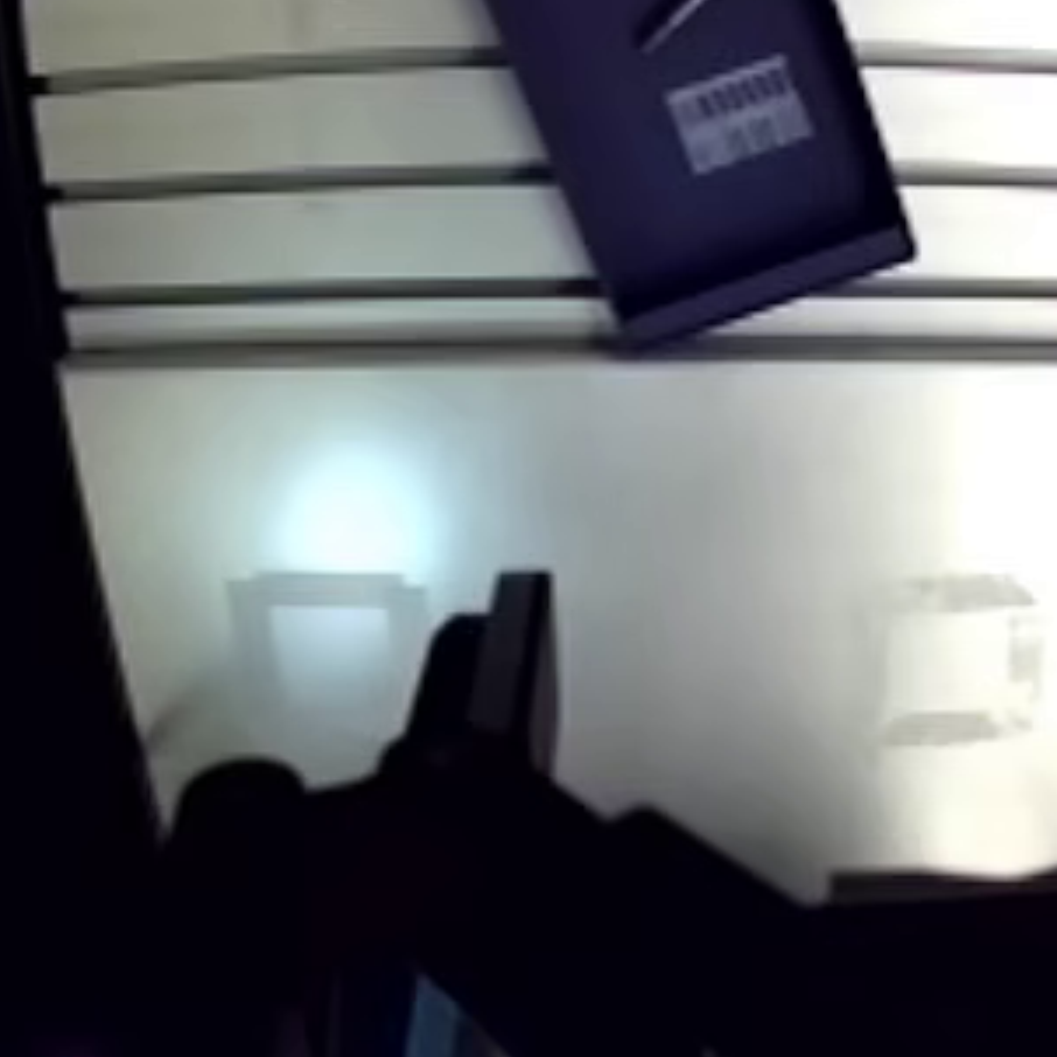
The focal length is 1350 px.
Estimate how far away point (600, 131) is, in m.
0.535
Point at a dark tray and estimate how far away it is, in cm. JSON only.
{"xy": [708, 131], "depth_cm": 53.4}
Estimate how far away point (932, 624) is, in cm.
62.4
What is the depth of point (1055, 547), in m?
0.608
